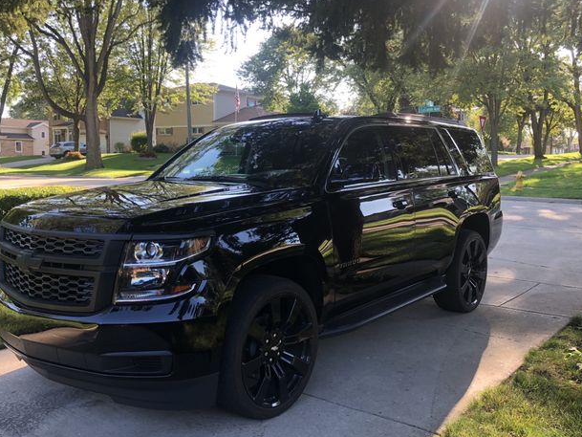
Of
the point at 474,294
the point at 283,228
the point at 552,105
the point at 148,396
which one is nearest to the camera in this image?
the point at 148,396

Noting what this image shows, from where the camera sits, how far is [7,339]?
3.27 meters

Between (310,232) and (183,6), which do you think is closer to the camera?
(310,232)

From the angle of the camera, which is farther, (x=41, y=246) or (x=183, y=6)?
(x=183, y=6)

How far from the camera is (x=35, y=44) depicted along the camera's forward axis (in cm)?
3358

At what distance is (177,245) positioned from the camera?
2.81m

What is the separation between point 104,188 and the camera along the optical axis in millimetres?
4026

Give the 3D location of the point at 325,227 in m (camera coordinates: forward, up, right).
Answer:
(3.59, -0.06, 0.23)

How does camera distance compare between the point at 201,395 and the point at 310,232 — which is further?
the point at 310,232

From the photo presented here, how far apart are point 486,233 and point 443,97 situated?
2439 cm

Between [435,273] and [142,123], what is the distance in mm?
62679

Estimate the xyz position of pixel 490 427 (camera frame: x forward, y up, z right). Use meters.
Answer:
(3.13, -1.20, 1.15)

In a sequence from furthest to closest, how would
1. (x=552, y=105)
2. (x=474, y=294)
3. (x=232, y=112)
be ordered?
(x=232, y=112)
(x=552, y=105)
(x=474, y=294)

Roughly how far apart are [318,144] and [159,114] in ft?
191

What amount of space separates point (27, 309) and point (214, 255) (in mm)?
1150

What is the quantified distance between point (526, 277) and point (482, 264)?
170 centimetres

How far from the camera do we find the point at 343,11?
23.1 ft

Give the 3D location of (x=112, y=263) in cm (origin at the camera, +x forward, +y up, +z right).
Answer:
(275, -23, -91)

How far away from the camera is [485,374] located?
3.95 meters

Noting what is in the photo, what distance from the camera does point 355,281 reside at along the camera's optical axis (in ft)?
12.6

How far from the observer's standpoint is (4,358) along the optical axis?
4.31 meters

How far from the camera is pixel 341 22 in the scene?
7207mm

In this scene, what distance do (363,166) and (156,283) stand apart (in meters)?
2.01
